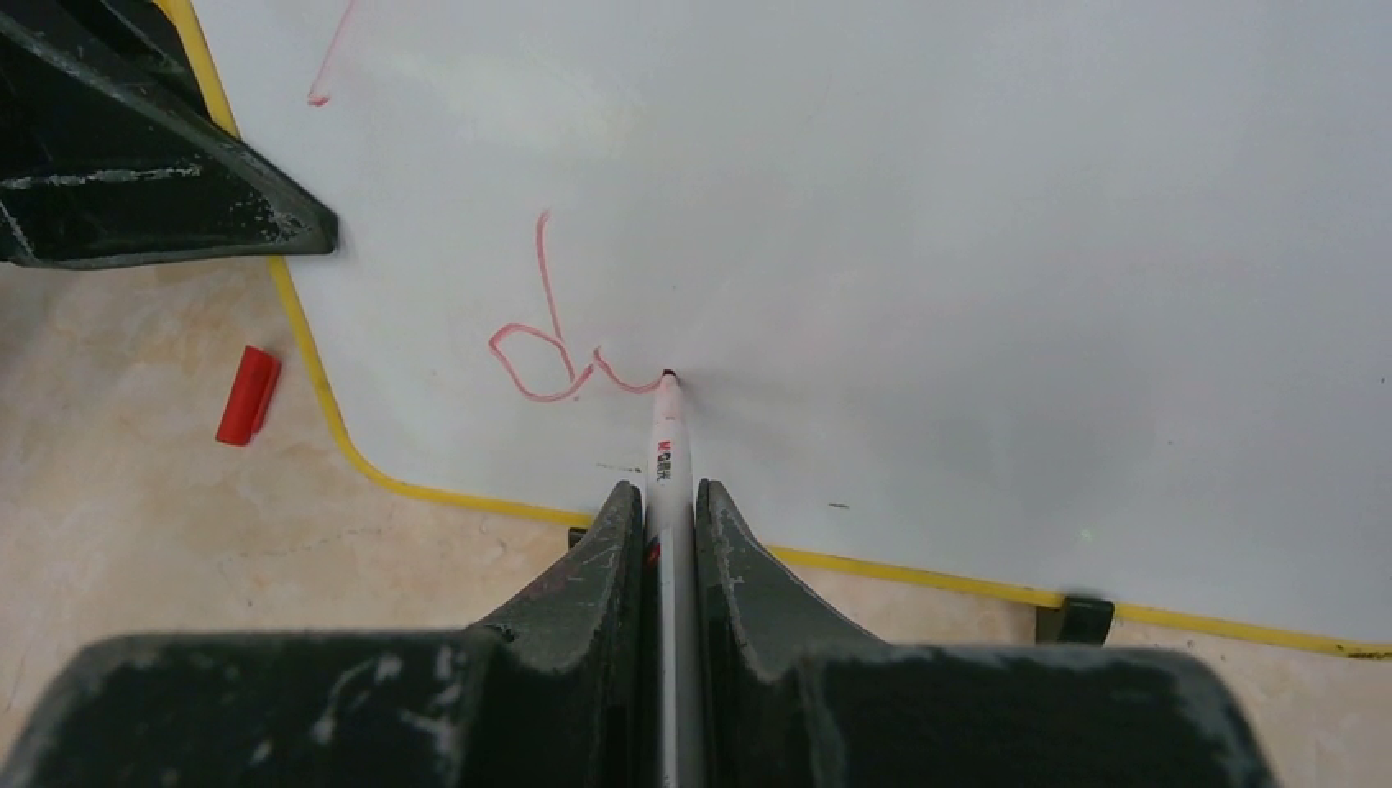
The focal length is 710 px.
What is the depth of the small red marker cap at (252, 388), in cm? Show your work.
True span ≈ 4.0 cm
Opposite edges: (234, 444), (264, 352)
Span in the image = √((264 − 234)² + (444 − 352)²) = 97 px
Distance from the camera = focal length × true span / span in the image = 710 × 4.0 / 97 = 29.3 cm
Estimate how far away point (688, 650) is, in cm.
9.8
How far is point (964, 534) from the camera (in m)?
0.217
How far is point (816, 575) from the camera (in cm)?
25.5
